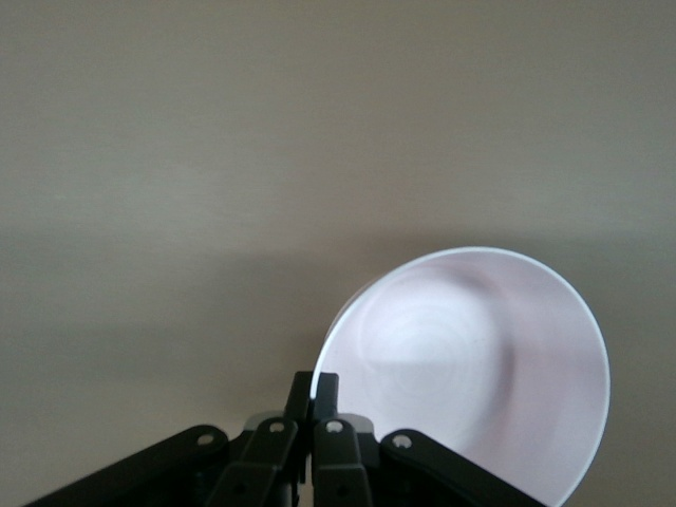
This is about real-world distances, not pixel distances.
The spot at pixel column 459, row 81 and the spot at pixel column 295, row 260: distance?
17.0 cm
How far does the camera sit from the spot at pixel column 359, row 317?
17.8 cm
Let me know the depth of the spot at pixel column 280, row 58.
27.8 cm
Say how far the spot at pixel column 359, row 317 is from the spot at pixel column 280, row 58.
19.7 cm
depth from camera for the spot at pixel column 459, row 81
28.5 cm
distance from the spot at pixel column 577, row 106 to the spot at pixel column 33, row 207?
38.7 cm
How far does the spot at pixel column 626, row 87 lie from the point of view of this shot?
29.0 cm
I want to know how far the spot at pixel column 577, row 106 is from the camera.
28.9 cm
